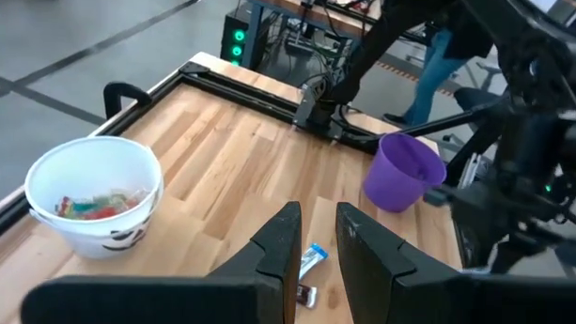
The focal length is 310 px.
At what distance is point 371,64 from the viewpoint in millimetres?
609

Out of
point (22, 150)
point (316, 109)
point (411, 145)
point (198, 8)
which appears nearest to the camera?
point (411, 145)

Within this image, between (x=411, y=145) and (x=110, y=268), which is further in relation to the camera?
(x=411, y=145)

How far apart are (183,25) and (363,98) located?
191.2 centimetres

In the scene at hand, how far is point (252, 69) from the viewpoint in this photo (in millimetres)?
2173

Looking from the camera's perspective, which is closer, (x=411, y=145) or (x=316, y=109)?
(x=411, y=145)

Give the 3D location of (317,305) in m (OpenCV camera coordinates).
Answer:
(0.045, 0.220, 0.460)

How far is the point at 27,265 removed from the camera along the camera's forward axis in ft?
1.305

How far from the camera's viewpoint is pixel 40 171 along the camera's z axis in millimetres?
379

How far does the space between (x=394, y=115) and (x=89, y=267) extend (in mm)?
2680

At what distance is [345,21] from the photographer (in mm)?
1584

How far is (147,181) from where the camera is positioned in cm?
45.2

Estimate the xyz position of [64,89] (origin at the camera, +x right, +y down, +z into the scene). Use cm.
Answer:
(-141.3, -45.7, 193.0)

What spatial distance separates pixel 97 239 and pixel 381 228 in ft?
1.311

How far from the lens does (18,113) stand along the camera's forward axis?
1699 mm

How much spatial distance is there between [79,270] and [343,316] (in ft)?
1.247

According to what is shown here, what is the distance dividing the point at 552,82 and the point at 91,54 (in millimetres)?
2742

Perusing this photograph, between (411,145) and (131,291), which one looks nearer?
(131,291)

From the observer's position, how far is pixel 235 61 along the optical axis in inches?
91.68

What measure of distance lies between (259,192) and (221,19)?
10.848 feet

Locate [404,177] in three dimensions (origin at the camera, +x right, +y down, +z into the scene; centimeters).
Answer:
(22.1, 2.8, 57.1)

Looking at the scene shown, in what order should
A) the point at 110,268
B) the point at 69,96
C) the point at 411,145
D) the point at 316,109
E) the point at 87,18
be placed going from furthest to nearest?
the point at 87,18 > the point at 69,96 > the point at 316,109 > the point at 411,145 > the point at 110,268

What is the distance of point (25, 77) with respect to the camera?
1920mm
